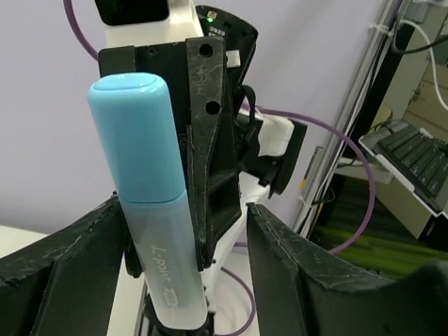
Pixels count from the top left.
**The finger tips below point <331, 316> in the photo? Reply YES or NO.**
NO

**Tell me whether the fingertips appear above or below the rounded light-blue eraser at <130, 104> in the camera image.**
below

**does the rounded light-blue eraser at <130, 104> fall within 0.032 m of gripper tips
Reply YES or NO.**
NO

